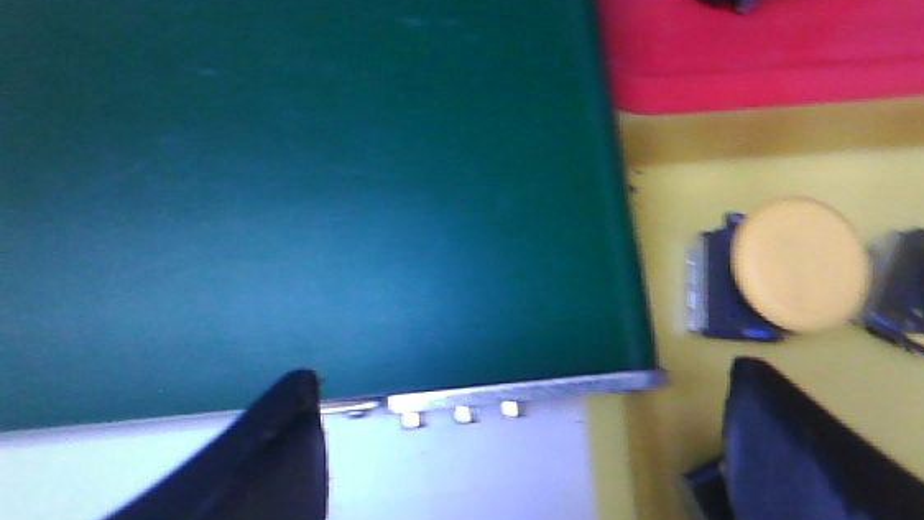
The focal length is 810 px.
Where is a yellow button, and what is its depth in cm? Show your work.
Position in the image: (798, 257)
Endpoints: (764, 207), (836, 322)
Span in pixels = sqrt((836 - 764)**2 + (322 - 207)**2) = 136 px
True span ~ 3.7 cm
Distance from the camera = focal length * true span / span in pixels = 810 * 3.7 / 136 = 22.0 cm
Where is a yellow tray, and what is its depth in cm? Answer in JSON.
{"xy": [900, 163], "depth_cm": 31.7}
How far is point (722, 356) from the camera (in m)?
0.297
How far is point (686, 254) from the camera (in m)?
0.304
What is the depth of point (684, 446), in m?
0.291
